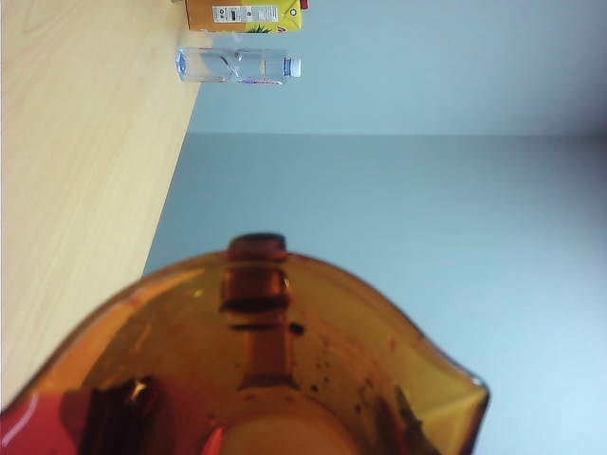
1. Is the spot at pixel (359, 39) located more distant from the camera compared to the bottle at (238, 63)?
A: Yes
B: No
A: Yes
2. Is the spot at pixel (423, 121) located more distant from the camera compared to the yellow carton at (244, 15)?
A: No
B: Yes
B: Yes
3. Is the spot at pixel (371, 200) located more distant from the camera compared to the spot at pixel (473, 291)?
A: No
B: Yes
B: Yes
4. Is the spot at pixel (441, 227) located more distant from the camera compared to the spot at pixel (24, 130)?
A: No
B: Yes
B: Yes
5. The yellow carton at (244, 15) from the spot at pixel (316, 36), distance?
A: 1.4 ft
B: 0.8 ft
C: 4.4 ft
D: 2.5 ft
C: 4.4 ft
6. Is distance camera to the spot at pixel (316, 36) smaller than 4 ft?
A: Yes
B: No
B: No
